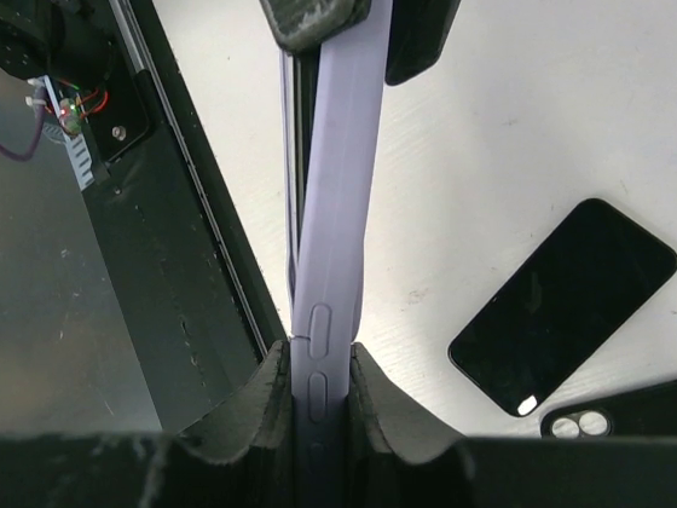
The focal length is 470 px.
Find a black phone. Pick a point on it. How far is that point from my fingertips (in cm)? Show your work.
Where the fingertips would meet: at (322, 349), depth ≈ 14.9 cm
Black phone: at (600, 265), depth ≈ 30.2 cm
Forward = object depth - fingertip depth = 30.2 - 14.9 = 15.3 cm
Right of the fingertips ≈ 17.8 cm
Down from the fingertips ≈ -3.6 cm
Straight-line distance = sqrt(forward^2 + right^2 + down^2) = sqrt(15.3^2 + 17.8^2 + (-3.6)^2) = 23.7 cm
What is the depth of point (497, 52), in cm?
32.8
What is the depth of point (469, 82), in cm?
33.6
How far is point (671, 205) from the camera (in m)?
0.291
